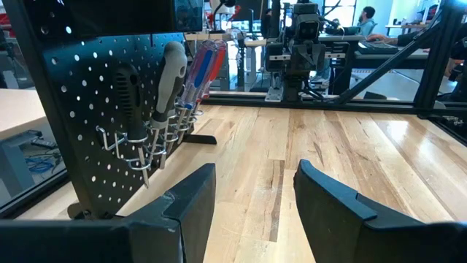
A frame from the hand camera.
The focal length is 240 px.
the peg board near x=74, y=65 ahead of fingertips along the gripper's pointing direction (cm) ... 13
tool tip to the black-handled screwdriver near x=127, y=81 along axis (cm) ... 14
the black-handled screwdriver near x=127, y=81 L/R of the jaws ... left
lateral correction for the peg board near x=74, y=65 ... left
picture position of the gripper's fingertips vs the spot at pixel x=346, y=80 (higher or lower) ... lower
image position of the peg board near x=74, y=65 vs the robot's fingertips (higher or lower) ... higher
